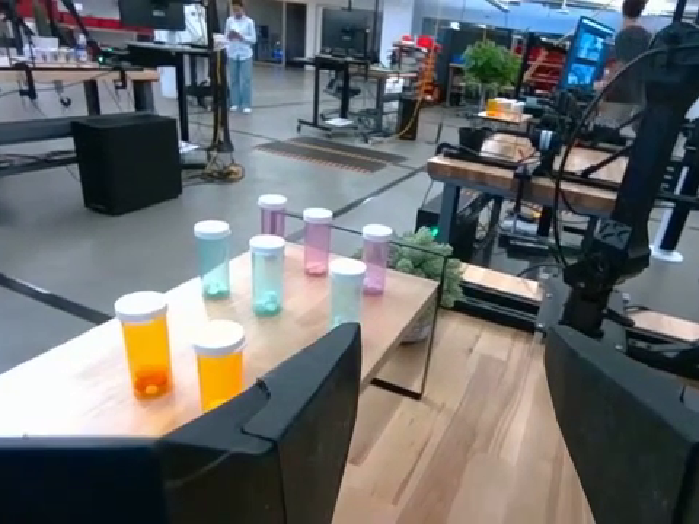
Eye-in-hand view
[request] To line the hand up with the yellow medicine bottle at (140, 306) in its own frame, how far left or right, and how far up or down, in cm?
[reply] left 16.9, down 5.7
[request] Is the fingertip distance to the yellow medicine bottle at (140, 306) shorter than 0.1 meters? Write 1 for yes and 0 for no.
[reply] 0
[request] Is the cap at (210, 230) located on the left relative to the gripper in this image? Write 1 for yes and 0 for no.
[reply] 1
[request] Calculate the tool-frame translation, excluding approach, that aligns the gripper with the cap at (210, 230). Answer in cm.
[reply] left 18.0, down 4.7
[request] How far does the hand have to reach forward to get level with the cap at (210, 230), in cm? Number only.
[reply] 26.9
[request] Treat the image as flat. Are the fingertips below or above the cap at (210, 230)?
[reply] below
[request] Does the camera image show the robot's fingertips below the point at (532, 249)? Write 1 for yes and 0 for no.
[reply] 1
